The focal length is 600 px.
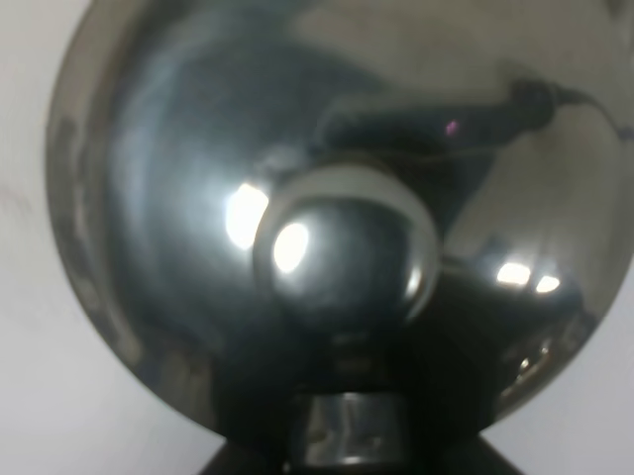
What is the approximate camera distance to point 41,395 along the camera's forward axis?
12.41 inches

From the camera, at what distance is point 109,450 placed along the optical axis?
32.0 centimetres

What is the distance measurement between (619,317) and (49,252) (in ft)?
0.92

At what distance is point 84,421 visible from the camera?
31.8 cm

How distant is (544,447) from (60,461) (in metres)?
0.25

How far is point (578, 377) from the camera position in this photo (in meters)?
0.30

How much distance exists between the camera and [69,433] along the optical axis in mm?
319

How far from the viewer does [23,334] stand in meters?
0.31

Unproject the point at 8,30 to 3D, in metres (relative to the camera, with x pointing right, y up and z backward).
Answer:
(-0.143, 0.096, -0.279)

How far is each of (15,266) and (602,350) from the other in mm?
292

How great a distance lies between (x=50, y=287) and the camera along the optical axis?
0.997 ft

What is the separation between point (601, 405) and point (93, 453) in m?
0.26

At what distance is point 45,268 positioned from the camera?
30.2 centimetres

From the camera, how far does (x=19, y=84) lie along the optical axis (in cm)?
28.3

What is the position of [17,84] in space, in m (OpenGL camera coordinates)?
(-0.140, 0.071, -0.283)

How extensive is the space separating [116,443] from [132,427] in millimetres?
13

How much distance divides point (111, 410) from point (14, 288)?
0.08 metres

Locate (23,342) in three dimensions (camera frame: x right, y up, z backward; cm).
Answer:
(-15.1, -5.3, -31.0)
